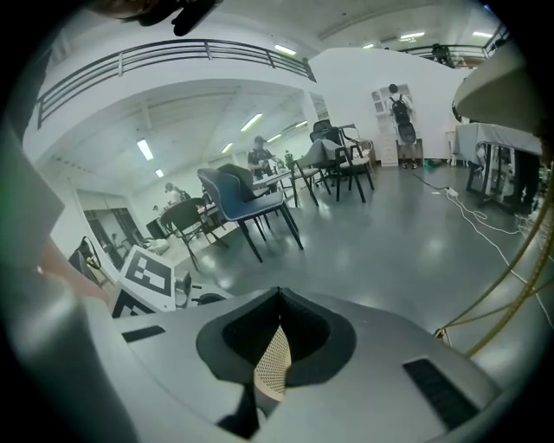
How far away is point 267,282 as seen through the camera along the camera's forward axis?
0.855 meters

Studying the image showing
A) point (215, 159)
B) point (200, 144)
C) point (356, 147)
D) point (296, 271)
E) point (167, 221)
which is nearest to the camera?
point (296, 271)

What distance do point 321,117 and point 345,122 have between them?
2692 mm

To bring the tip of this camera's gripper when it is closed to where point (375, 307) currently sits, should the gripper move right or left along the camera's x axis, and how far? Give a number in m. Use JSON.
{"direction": "right", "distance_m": 0.456}

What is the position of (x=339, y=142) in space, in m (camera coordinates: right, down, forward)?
(1.195, -1.594, 2.229)

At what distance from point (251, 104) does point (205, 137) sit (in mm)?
1892

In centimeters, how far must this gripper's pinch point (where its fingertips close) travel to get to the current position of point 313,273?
77.1

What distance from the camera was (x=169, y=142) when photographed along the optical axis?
2.760 meters

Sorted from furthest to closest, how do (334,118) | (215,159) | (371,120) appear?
(215,159)
(334,118)
(371,120)

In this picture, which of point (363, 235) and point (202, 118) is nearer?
point (363, 235)

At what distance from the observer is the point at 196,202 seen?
122.6cm

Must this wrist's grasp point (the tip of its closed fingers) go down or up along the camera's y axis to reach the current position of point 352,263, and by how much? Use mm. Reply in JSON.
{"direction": "down", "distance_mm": 208}

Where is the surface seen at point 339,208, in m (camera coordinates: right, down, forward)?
(0.716, -0.170, 1.471)

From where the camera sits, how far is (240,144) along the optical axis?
4.639m

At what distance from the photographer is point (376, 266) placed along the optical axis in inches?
25.75

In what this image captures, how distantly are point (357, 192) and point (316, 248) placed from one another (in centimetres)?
127.7

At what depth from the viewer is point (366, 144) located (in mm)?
2657

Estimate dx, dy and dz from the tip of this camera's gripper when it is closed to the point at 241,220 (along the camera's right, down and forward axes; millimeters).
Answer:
(-260, -68, 778)

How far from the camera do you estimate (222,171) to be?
44.05 inches

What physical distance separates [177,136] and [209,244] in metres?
3.424

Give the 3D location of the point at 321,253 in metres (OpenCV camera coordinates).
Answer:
(0.309, 0.233, 0.923)

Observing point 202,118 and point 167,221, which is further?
point 202,118

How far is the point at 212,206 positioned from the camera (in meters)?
1.753

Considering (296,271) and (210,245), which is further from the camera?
(210,245)

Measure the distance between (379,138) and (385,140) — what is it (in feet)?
0.511

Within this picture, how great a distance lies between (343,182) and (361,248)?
195.2 centimetres

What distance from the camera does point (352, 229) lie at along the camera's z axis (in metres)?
1.037
